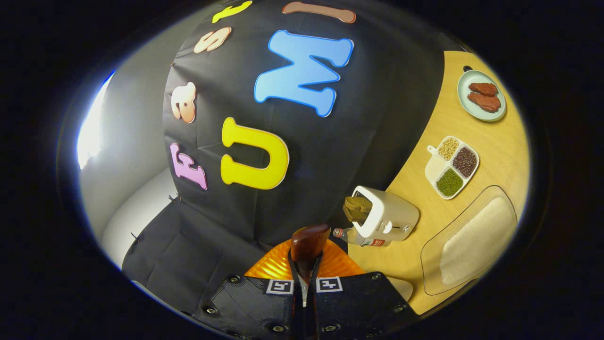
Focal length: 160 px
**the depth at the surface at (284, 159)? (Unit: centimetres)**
57.4 cm

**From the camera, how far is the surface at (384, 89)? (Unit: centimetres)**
37.5 cm

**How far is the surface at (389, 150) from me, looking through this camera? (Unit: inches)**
19.1 in

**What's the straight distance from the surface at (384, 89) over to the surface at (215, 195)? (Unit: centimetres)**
91.7 cm

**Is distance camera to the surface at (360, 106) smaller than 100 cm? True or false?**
True

